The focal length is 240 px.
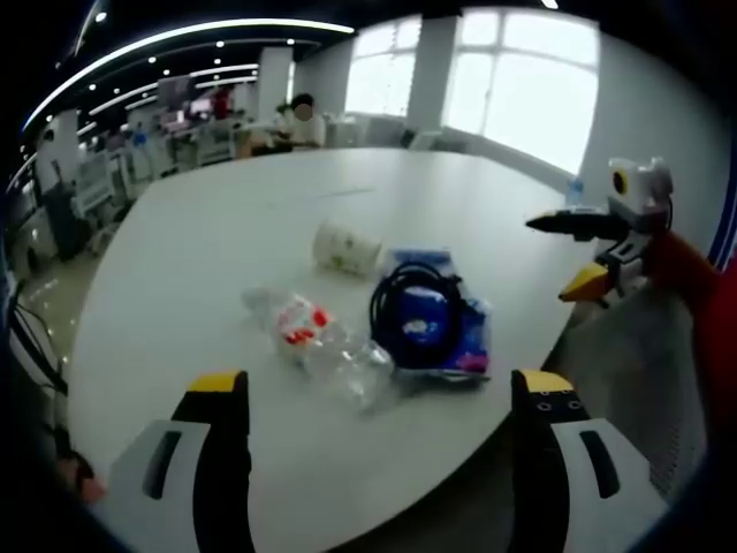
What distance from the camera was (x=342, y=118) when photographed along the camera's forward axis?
301.0cm

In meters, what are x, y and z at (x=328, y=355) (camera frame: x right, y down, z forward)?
(-0.042, 0.072, 0.196)

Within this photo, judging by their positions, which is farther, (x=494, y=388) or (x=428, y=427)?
(x=494, y=388)

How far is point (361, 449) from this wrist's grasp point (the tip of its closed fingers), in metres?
0.107

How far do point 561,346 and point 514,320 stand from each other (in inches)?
3.56

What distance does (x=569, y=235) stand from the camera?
0.667m

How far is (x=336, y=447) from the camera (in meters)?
0.163

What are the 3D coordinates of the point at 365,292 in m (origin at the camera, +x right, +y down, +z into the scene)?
(-0.017, 0.028, 0.323)

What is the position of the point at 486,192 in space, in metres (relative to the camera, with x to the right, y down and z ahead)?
(0.418, -0.300, 0.847)

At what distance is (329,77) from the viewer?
3.867 meters

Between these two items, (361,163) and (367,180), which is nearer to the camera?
(367,180)

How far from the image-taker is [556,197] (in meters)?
1.229

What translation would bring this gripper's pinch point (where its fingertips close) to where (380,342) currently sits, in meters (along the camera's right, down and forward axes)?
(0.005, 0.019, 0.103)

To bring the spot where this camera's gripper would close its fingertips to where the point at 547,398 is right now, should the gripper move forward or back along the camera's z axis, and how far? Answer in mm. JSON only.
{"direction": "back", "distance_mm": 52}

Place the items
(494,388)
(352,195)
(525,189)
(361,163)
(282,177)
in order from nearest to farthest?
(494,388), (352,195), (282,177), (361,163), (525,189)

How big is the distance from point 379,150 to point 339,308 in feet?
3.877

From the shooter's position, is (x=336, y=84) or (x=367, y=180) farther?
(x=336, y=84)

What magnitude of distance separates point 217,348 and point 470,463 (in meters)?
0.279

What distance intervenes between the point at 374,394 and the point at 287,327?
0.102m

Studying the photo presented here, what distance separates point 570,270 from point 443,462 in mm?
539

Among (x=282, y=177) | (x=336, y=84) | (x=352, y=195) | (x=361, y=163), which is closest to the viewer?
(x=352, y=195)

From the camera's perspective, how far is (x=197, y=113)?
3548 millimetres

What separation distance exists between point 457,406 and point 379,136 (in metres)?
2.819

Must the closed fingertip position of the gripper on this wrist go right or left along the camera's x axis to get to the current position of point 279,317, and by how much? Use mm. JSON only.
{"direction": "left", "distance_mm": 88}

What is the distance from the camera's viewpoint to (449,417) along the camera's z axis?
0.194 metres

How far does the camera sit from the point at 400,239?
1.472ft

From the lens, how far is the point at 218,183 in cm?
62.1
